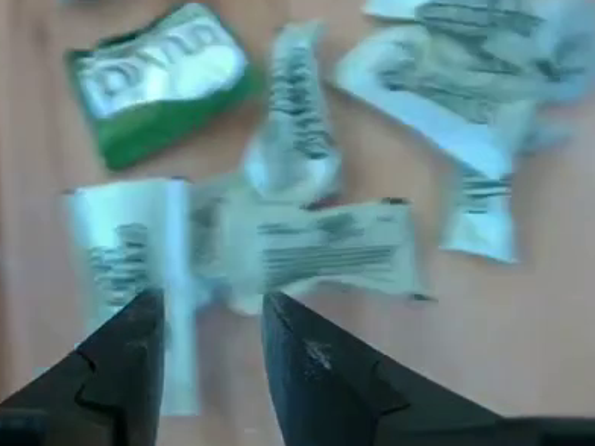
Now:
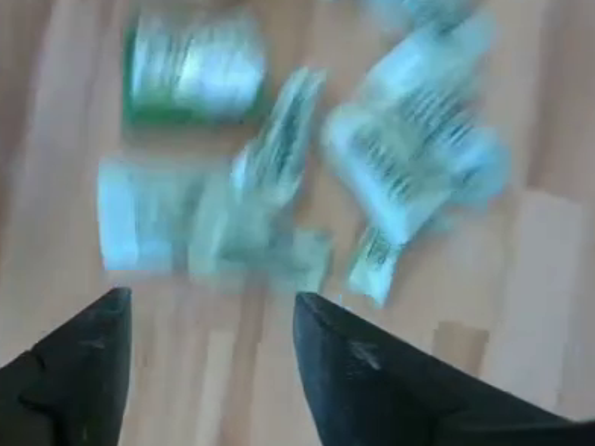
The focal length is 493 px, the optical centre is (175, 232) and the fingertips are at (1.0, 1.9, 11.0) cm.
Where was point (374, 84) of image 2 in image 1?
[379, 7]
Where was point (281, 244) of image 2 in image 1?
[342, 232]
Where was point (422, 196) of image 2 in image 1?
[504, 111]
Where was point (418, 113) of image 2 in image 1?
[450, 15]
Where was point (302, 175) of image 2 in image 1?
[339, 144]
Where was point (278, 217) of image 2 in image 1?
[326, 201]
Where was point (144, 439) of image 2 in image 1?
out of view
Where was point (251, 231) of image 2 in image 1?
[296, 229]
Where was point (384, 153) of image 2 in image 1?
[428, 78]
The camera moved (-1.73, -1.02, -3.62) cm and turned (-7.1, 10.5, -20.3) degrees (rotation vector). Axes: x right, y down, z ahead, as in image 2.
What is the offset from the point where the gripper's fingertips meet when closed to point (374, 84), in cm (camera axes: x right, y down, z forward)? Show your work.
In image 1: (379, 7)
Lens distortion: small
Without the rotation = (379, 7) rotated by (7.1, -10.5, 20.3) degrees = (362, 19)
Parallax in y = 19 − 84 = -65 px
Pixels from centre = 19 − 232 = -213 px
Depth = (focal length × move down − pixels from centre × move ahead) ÷ parallax = (493 × (-1.02) − (-213) × (-3.62)) ÷ (-65) = (-502.86 − 771.06) ÷ (-65) = -1273.92 ÷ (-65) = 19.6 cm
Right of the camera = (x − centre x) × depth ÷ focal length = (374 − 175) × 19.6 ÷ 493 = 7.9 cm
Down from the camera = (y − centre y) × depth ÷ focal length = (84 − 232) × 19.6 ÷ 493 = -5.9 cm
Offset = (right, down, depth) − fingertips = (7.9, -5.9, 19.6) − (1.0, 1.9, 11.0) = (6.9, -7.8, 8.6) cm
Between the fingers? no
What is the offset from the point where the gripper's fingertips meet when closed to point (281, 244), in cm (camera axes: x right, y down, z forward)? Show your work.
In image 1: (342, 232)
Lens distortion: small
Without the rotation = (342, 232) rotated by (7.1, -10.5, 20.3) degrees = (249, 213)
Parallax in x = 249 − 281 = -32 px
Pixels from centre = 249 − 175 = 74 px
Depth = (focal length × move right − pixels from centre × move ahead) ÷ parallax = (493 × (-1.73) − 74 × (-3.62)) ÷ (-32) = (-852.89 − (-267.88)) ÷ (-32) = -585.01 ÷ (-32) = 18.3 cm
Right of the camera = (x − centre x) × depth ÷ focal length = (281 − 175) × 18.3 ÷ 493 = 3.9 cm
Down from the camera = (y − centre y) × depth ÷ focal length = (244 − 232) × 18.3 ÷ 493 = 0.4 cm
Offset = (right, down, depth) − fingertips = (3.9, 0.4, 18.3) − (1.0, 1.9, 11.0) = (2.9, -1.5, 7.3) cm
Between the fingers? no
